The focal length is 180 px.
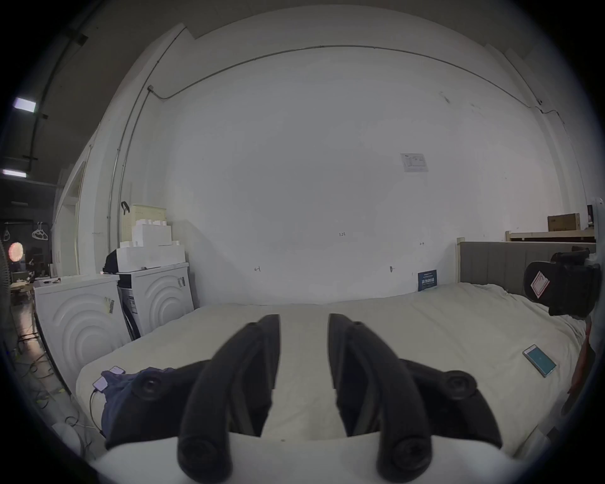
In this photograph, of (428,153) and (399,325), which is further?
(428,153)

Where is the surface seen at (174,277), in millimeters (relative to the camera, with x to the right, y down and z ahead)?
(-956, 258, 1099)

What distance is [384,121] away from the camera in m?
1.174

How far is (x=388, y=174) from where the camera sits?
3.886ft

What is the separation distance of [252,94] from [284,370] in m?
2.125

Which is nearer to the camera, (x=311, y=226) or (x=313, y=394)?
(x=313, y=394)

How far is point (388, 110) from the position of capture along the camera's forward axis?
1.165m

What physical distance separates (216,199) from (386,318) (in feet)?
4.875

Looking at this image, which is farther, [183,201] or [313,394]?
[183,201]

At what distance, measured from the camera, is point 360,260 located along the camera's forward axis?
1.215m

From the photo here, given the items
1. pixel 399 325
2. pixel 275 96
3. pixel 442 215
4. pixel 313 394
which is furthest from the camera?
pixel 275 96

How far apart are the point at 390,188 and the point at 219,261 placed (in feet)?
4.761

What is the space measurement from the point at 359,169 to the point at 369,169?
0.257 feet

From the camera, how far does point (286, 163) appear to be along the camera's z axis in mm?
1291

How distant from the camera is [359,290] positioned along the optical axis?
121.0 cm

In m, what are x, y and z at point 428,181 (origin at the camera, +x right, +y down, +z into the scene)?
(0.993, -0.486, 1.138)

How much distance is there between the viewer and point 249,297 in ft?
4.330

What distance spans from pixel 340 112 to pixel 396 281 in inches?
56.30

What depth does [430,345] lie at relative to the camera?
46.8 centimetres

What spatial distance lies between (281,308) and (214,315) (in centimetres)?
44.5

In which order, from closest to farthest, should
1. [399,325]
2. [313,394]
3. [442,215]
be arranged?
[313,394], [399,325], [442,215]

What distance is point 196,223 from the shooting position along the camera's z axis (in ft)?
4.581

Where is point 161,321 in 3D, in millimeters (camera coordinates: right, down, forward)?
(-946, 531, 881)
